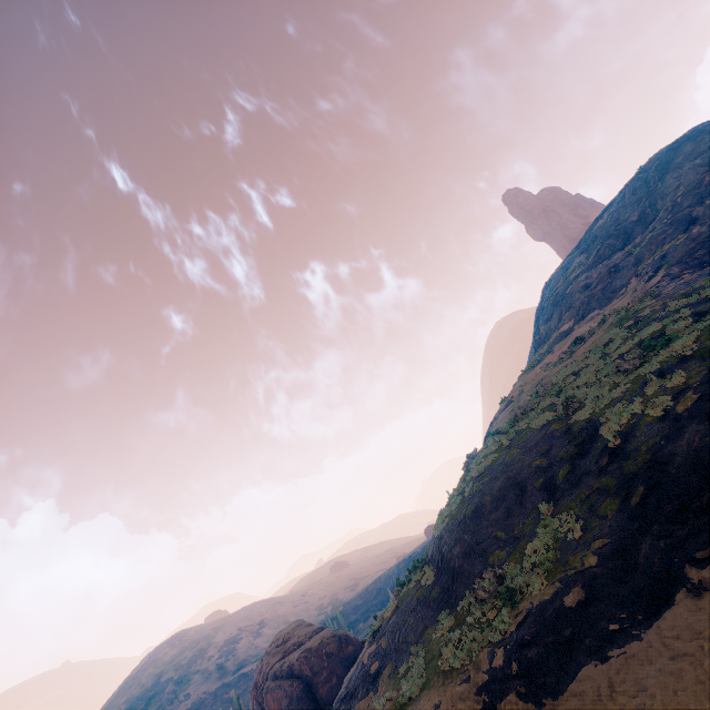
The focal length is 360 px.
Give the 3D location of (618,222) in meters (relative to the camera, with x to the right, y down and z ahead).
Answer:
(30.15, -15.17, 40.62)

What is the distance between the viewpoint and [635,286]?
2766 cm

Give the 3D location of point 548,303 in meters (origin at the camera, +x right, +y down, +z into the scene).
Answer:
(25.78, -6.87, 47.28)

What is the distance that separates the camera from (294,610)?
72750mm

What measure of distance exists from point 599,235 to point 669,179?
8.72 metres

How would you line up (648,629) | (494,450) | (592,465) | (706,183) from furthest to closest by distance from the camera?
1. (706,183)
2. (494,450)
3. (592,465)
4. (648,629)

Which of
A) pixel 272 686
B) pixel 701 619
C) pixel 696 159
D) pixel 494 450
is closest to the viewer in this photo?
pixel 701 619

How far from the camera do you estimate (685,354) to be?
39.1 ft

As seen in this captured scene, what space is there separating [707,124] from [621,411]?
44270 mm

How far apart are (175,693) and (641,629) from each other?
78.6 metres

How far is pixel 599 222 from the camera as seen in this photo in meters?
48.4

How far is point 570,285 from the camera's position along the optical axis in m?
40.8

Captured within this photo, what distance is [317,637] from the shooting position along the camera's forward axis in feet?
65.4

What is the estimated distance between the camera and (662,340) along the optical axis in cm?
1391

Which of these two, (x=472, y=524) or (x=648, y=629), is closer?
(x=648, y=629)

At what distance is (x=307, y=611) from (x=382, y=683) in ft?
231

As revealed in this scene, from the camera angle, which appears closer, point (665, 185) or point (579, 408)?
point (579, 408)

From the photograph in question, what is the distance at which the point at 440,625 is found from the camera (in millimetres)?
12234

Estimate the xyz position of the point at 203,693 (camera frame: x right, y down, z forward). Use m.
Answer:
(-23.29, 52.12, 54.59)

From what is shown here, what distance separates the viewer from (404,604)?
49.6 ft

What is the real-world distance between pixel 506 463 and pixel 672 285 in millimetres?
16850

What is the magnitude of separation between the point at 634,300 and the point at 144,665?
103975mm

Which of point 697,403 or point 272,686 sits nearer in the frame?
point 697,403
